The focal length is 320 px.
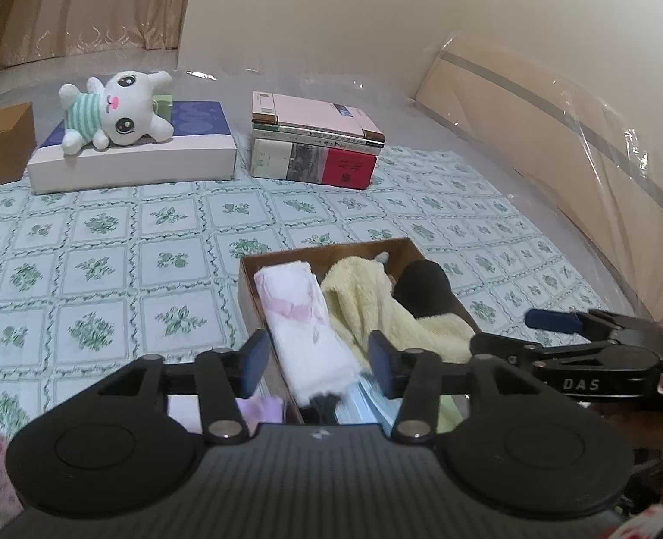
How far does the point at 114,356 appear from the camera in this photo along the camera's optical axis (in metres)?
0.245

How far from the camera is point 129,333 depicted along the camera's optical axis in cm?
26.7

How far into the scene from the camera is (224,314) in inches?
12.57

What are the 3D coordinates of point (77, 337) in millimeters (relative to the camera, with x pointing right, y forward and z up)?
(-249, 240, -70)

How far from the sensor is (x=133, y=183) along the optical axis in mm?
416

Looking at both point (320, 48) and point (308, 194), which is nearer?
point (308, 194)

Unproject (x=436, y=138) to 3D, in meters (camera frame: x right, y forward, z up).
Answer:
(0.383, 1.056, 0.469)

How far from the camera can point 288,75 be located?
1.190 meters

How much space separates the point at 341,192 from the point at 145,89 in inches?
14.76

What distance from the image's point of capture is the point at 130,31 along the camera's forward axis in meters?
1.196

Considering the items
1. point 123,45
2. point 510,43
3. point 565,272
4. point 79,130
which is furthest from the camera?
point 123,45

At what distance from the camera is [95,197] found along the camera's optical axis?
37.4 cm

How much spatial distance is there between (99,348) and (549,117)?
57.43 inches

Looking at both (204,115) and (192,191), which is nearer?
(192,191)

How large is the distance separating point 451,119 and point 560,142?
0.584 m

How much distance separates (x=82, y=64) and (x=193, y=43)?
2.300ft

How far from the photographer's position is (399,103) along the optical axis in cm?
131.1

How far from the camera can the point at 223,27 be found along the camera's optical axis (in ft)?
3.073

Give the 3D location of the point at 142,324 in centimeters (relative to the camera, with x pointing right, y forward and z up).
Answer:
(-18.7, 27.9, -5.7)

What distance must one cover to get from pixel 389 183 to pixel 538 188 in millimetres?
804

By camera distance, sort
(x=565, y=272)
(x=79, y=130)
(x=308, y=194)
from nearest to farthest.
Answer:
1. (x=79, y=130)
2. (x=308, y=194)
3. (x=565, y=272)

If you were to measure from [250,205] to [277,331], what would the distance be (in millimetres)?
266

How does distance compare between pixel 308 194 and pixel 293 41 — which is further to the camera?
pixel 293 41
